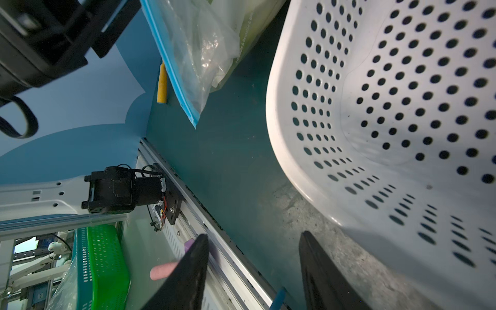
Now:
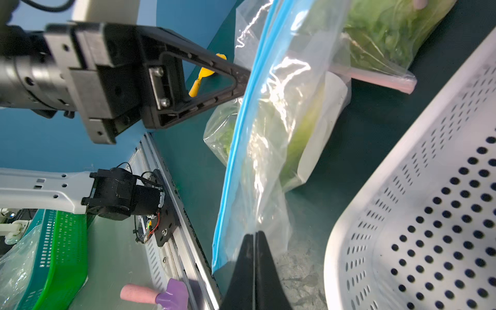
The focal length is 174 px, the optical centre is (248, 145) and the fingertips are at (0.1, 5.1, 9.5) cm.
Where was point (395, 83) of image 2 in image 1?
out of view
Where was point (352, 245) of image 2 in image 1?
[302, 86]
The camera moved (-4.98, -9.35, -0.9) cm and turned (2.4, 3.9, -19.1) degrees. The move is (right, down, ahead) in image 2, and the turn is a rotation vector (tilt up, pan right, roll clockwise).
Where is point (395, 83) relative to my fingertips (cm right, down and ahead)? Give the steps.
Match in image 1: out of view, so can't triangulate
Depth ≈ 18.9 cm
Right of the camera ≈ 16.1 cm
Down from the camera ≈ -6.3 cm
Offset = (right, down, depth) - fingertips = (16.1, -6.3, 18.9) - (0.1, 5.1, 9.5) = (16.0, -11.4, 9.4) cm
Between the fingers? no
